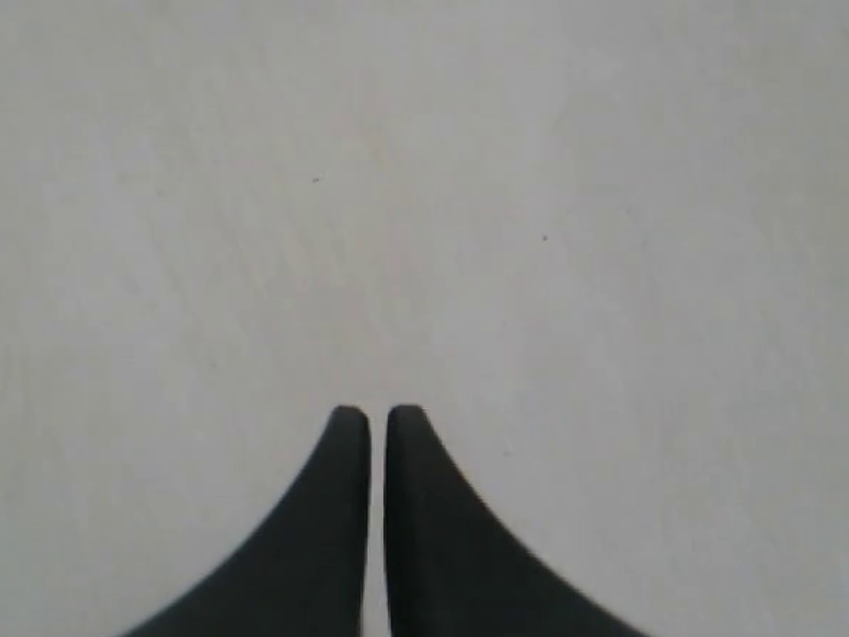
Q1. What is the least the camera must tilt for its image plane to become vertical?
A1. 79 deg

